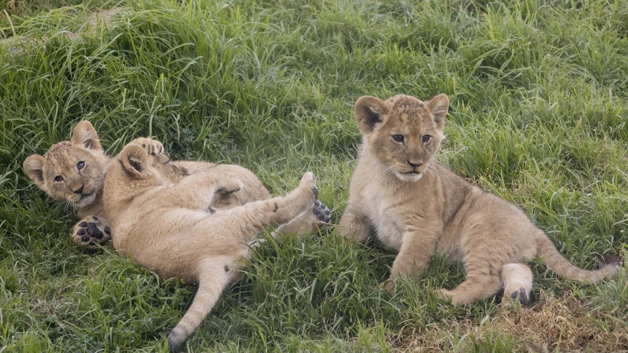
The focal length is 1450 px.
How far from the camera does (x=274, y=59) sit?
15.2 meters

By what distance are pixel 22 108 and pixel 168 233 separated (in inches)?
128

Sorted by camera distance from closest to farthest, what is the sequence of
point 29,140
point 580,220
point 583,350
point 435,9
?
point 583,350 < point 580,220 < point 29,140 < point 435,9

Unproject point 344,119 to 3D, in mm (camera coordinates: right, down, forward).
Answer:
(299, -566, 14344)

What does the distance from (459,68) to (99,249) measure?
481 cm

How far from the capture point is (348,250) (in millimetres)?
10258

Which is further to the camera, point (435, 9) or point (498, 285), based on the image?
point (435, 9)

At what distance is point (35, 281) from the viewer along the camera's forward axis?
11.0 metres

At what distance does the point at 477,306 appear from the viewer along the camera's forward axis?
9.45 m

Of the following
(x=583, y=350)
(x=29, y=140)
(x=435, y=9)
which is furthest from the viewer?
(x=435, y=9)

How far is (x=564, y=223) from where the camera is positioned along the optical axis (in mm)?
10539

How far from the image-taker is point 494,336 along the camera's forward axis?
27.5ft

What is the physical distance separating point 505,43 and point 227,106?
3.03 m

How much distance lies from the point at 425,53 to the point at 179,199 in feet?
17.4

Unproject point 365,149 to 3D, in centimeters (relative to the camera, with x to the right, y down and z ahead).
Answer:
(40, -21, 1122)

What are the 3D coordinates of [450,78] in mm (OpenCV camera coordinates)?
(1359, -977, 14461)

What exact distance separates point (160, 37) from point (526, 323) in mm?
6232

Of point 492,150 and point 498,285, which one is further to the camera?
point 492,150

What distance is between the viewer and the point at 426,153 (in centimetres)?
1045

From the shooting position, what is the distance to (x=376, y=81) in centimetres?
1511

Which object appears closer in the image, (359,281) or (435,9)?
(359,281)

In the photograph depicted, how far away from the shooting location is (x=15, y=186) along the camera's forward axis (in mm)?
12656

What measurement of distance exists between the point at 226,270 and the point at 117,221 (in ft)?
5.25
